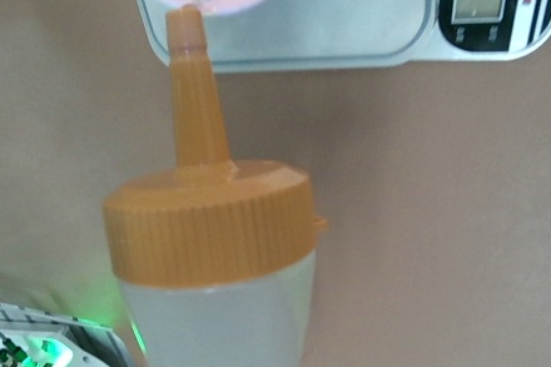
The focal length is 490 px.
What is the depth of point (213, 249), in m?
0.09
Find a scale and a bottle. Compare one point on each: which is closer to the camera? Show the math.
Scale: at (377, 3), depth ≈ 21.4 cm
Bottle: at (213, 236), depth ≈ 9.1 cm
Depths: 9.1 < 21.4
Closer to the camera: bottle
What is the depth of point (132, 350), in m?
0.57
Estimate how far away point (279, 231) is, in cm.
9.6
